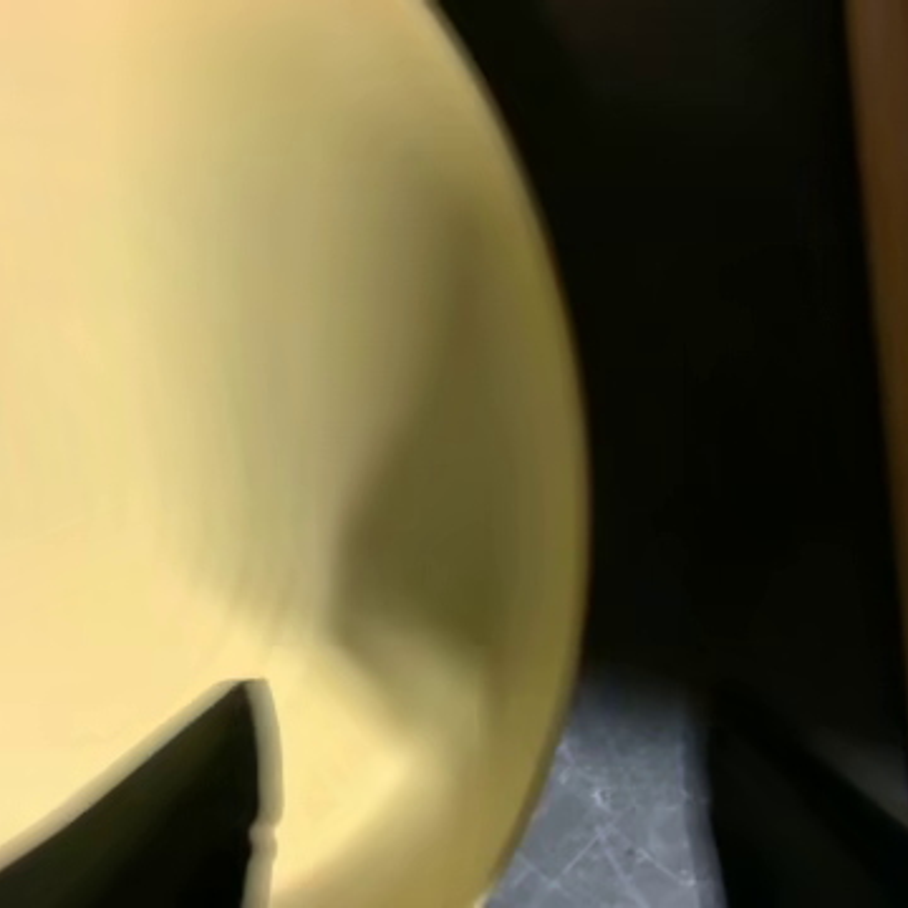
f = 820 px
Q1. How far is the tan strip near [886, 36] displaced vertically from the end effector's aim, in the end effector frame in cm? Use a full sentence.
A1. Relative to where the jaws point in the wrist view, the tan strip near [886, 36] is 7.5 centimetres up.

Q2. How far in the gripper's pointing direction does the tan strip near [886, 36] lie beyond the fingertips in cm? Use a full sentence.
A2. In the gripper's forward direction, the gap from the tips to the tan strip near [886, 36] measures 3.0 centimetres.

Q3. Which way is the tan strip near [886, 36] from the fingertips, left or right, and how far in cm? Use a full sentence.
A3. Seen from the wrist camera, the tan strip near [886, 36] is offset from the fingertips by 4.7 centimetres right.

